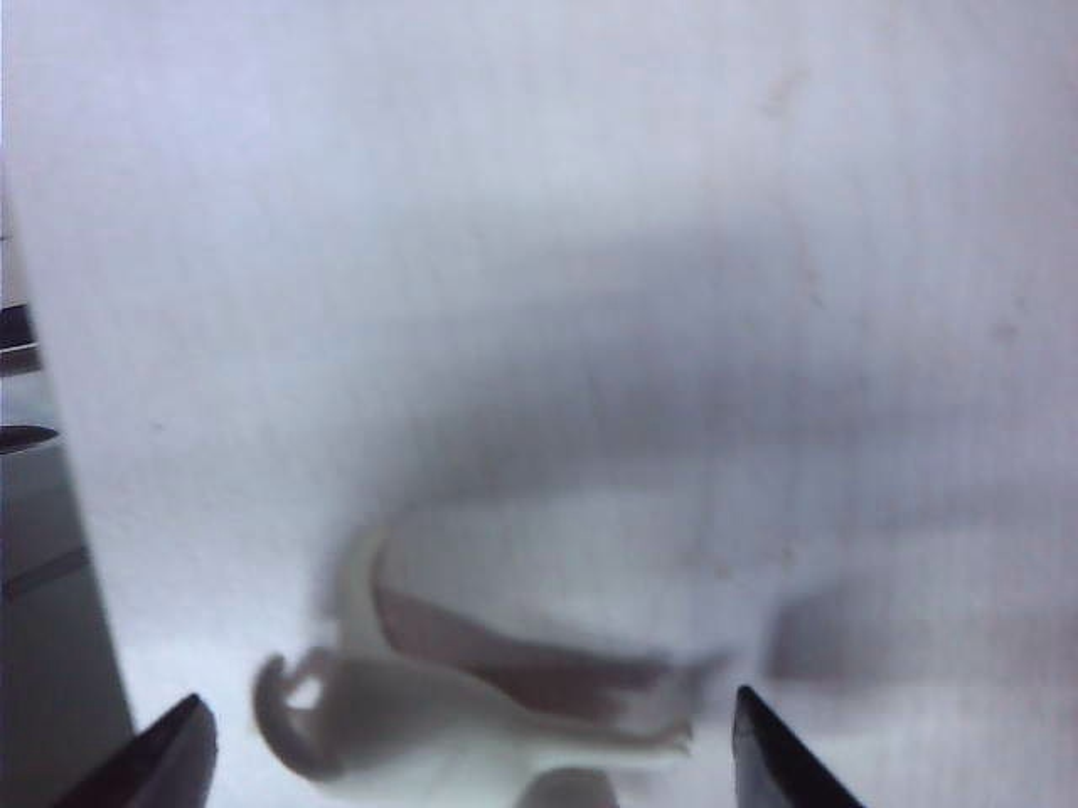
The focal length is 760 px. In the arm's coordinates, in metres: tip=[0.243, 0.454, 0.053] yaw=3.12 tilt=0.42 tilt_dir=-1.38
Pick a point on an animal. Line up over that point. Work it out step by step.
Animal: at (440, 716)
Spot straight below the gripper: (500, 639)
Gap right in the image ≈ -0.006 m
Gap up in the image ≈ -0.006 m
Image right, in the arm's axes = (cos(yaw), sin(yaw)) = (cos(3.12), sin(3.12)) = (-1.000, 0.022)
Image up, in the arm's axes = (-sin(yaw), cos(yaw)) = (-0.022, -1.000)
Move = gap right × image right + gap up × image up = -0.006 × (-1.000, 0.022) + (-0.006) × (-0.022, -1.000) = (0.006, 0.006) m
Goal = tip + move = (0.243, 0.454) + (0.006, 0.006) = (0.249, 0.460) m
Length of the move = √(0.006² + 0.006²) = 0.008 m
Lined up before moving (within 0.02 m)? 0.008 < 0.02, so yes
